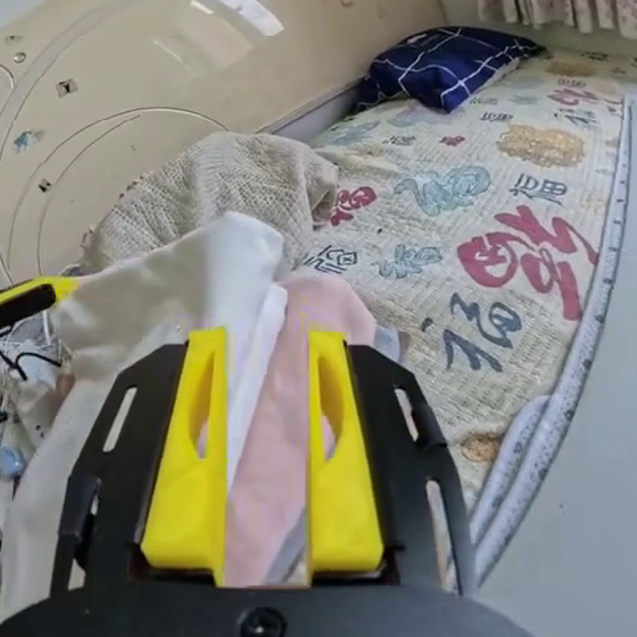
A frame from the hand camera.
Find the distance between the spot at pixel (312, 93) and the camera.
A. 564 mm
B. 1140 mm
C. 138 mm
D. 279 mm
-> B
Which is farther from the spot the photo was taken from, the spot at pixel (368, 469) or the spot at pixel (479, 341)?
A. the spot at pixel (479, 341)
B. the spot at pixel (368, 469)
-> A
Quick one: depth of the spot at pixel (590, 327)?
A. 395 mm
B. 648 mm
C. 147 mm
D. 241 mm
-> A
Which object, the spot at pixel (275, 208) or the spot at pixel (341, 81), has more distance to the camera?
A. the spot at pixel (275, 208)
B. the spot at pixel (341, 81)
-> B
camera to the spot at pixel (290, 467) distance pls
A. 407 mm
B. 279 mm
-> B
